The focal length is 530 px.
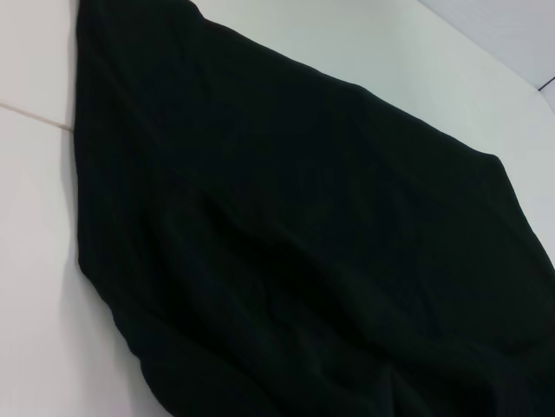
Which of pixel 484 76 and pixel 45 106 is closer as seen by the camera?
pixel 45 106

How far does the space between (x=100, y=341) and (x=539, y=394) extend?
35.3 centimetres

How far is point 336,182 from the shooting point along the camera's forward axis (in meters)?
0.421

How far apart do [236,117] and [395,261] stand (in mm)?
163

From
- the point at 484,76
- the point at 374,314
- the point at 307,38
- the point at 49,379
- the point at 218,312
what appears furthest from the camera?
the point at 484,76

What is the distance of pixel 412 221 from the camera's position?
1.497ft

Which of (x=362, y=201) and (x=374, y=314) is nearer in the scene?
(x=374, y=314)

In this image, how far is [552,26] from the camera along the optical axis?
0.950 m

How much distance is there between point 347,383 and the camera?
0.298 metres

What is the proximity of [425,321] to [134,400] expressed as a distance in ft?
0.754

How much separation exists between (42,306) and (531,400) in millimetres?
359

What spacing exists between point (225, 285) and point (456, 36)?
2.595 ft

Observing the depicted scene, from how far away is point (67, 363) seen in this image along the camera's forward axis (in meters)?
0.220

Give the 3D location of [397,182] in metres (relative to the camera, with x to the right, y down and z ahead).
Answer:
(0.114, -0.027, 0.479)

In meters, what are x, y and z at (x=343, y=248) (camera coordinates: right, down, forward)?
(0.051, 0.026, 0.376)

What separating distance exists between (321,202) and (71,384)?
0.740 feet

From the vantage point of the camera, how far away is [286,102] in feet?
1.449

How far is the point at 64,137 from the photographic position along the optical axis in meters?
0.286

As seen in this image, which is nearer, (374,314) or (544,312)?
(374,314)

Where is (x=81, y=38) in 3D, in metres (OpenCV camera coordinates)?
(-0.120, -0.109, 0.336)

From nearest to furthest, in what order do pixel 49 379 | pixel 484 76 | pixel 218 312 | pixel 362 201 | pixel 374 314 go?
pixel 49 379
pixel 218 312
pixel 374 314
pixel 362 201
pixel 484 76

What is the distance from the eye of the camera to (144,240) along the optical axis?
27.4 centimetres

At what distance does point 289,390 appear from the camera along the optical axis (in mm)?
269
